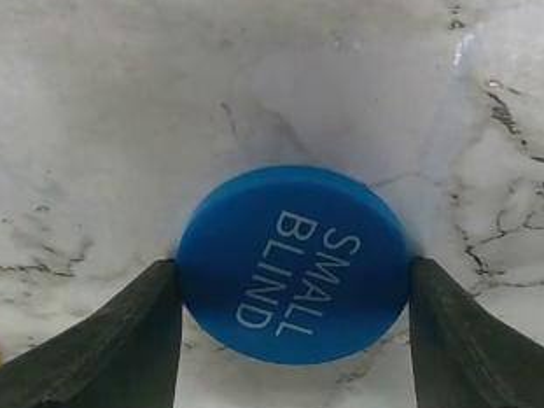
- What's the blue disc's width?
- 4.6 cm
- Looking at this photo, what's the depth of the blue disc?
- 13.6 cm
